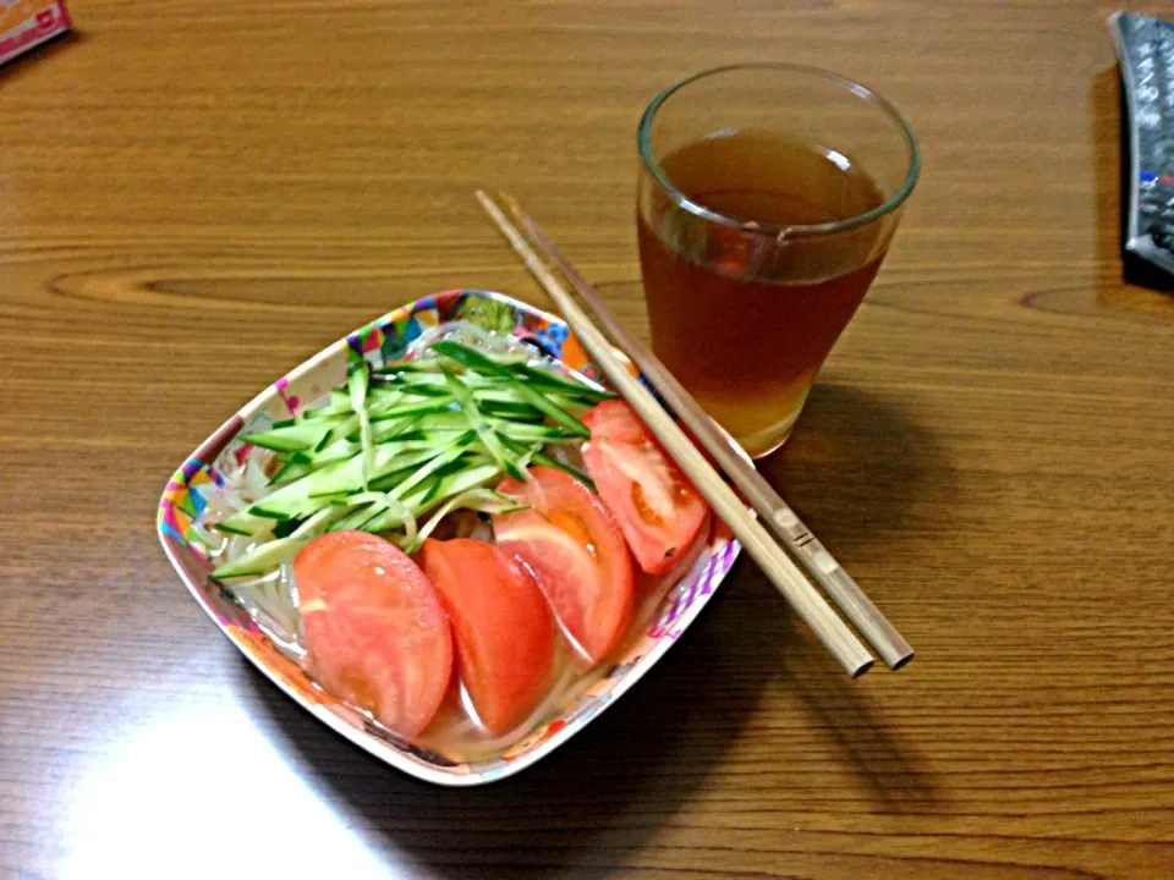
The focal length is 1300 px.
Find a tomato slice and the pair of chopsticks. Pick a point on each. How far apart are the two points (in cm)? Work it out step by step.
Tomato slice: pixel (374, 627), depth ≈ 36.3 cm
Pair of chopsticks: pixel (722, 454), depth ≈ 38.9 cm
Offset across the image ≈ 11.1 cm
Depth offset = 38.9 − 36.3 = 2.6 cm
Straight-line distance = √(offset across the image² + depth offset²) = √(11.1² + 2.6²) = 11.4 cm
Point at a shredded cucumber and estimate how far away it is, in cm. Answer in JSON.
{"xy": [407, 451], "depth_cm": 41.8}
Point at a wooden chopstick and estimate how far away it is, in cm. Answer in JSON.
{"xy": [694, 465], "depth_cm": 38.5}
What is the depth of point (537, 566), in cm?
39.0
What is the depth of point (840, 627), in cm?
33.2
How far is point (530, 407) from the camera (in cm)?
42.8
